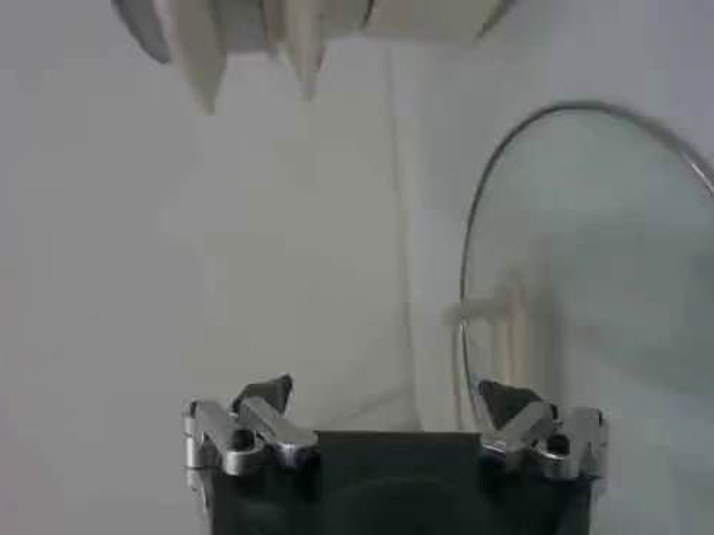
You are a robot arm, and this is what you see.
| point column 345, row 29 observed depth (cm) | 27.4 |
| depth at point column 3, row 191 (cm) | 57.6 |
| depth at point column 528, row 26 (cm) | 27.3 |
| camera depth of point column 397, row 324 (cm) | 65.3 |
